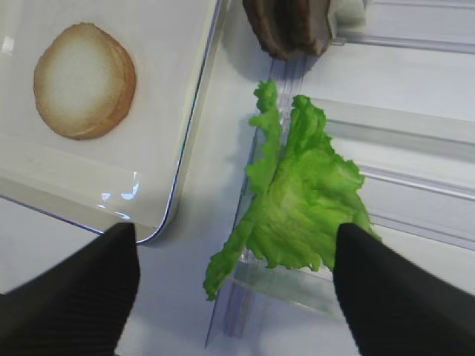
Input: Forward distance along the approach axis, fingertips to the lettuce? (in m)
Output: About 0.049 meters
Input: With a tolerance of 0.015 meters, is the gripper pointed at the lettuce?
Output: Nope
